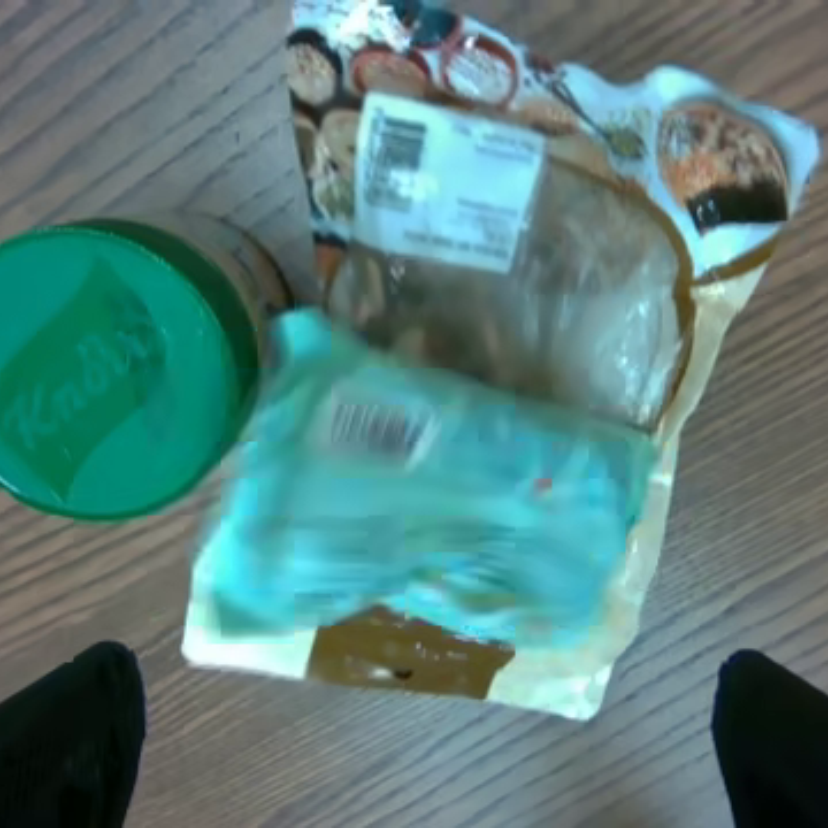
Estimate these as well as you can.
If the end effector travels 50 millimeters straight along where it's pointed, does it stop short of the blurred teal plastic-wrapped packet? Yes.
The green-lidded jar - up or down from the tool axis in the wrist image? Up.
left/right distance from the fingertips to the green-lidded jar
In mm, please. Left 73 millimeters.
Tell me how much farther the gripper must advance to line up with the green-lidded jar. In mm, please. 77 millimeters.
